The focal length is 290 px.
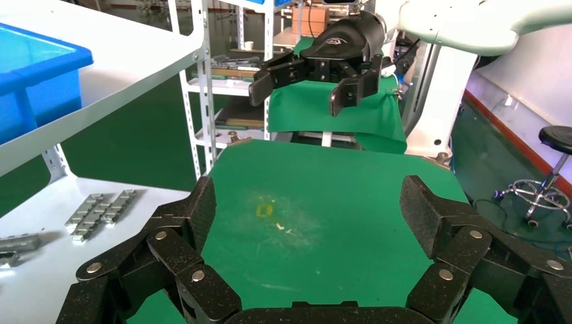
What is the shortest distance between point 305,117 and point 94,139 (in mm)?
1742

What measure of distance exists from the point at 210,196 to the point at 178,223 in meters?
0.030

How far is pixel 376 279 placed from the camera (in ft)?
1.488

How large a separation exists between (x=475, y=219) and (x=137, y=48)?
58.6 centimetres

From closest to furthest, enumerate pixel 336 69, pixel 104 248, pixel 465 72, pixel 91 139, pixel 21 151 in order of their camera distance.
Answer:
pixel 21 151 < pixel 336 69 < pixel 104 248 < pixel 465 72 < pixel 91 139

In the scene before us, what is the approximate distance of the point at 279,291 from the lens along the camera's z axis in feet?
1.405

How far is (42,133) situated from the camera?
10.62 inches

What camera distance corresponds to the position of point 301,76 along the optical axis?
0.382 metres

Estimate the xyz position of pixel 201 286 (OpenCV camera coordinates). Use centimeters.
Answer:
(-2.4, 3.5, 8.4)

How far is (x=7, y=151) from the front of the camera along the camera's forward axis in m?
0.244

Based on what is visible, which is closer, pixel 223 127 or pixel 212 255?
pixel 212 255

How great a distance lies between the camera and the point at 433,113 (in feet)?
5.448

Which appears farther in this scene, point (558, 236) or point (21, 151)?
point (558, 236)

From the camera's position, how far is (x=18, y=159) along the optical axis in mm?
257

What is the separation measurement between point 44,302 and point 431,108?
1.774 meters

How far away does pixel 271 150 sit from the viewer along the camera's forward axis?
0.749 meters

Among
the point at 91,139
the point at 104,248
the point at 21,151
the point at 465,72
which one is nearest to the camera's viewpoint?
the point at 21,151

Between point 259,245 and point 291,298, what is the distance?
0.108 m

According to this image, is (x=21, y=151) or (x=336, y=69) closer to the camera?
(x=21, y=151)

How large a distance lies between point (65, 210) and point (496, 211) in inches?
87.96

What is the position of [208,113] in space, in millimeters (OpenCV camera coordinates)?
(-189, -127, 711)

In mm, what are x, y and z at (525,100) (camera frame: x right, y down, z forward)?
(2158, -586, 2630)

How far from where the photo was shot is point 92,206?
0.652 meters
